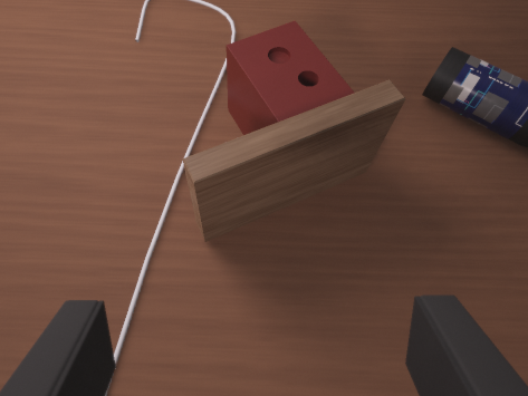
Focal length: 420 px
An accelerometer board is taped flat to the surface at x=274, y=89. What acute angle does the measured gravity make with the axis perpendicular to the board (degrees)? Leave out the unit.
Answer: 0
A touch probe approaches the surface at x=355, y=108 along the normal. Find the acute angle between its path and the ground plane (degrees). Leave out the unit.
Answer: 90
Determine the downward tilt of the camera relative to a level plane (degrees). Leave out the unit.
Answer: 64
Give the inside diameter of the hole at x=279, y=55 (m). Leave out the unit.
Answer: 0.015
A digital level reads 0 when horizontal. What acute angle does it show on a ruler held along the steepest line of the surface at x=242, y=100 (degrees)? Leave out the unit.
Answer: 90
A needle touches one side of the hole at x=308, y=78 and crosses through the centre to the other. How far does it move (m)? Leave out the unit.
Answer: 0.013
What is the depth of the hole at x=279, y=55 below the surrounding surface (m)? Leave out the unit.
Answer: 0.004
